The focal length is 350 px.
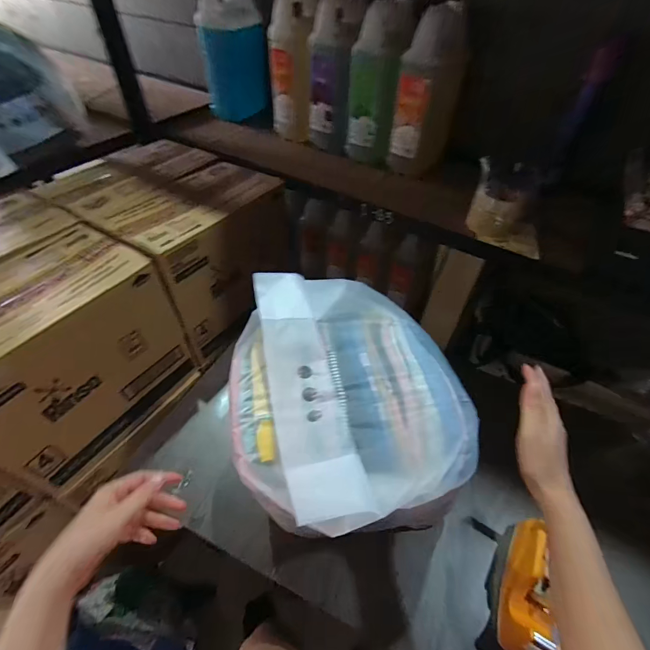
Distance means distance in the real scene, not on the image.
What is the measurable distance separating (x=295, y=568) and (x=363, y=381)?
1.213ft

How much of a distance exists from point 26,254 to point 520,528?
3.387 feet

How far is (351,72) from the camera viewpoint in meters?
0.880

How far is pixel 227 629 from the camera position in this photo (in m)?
1.011

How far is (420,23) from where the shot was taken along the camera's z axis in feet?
2.530

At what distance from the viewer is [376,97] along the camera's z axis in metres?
0.882

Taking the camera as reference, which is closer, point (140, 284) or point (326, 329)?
point (326, 329)

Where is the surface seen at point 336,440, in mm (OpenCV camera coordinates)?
(14, 132, 385)

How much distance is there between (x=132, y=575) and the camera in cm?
93.3

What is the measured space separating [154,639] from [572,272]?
131.3cm

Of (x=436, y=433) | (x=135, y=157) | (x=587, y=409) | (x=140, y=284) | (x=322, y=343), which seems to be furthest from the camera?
(x=135, y=157)

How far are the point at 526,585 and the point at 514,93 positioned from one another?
108.2cm

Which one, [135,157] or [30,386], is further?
[135,157]

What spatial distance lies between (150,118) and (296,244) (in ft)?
1.887

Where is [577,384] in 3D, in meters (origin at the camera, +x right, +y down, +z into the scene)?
(0.581, 0.138, 0.783)

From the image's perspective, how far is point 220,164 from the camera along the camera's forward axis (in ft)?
3.083

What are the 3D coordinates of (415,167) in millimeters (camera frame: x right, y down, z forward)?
(241, -409, 950)

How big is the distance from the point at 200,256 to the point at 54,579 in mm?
603

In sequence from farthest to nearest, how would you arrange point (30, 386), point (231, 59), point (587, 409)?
1. point (231, 59)
2. point (587, 409)
3. point (30, 386)

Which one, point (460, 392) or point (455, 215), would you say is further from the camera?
point (455, 215)

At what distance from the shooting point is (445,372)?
17.74 inches

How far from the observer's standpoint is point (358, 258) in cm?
123.9

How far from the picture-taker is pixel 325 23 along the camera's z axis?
33.84 inches
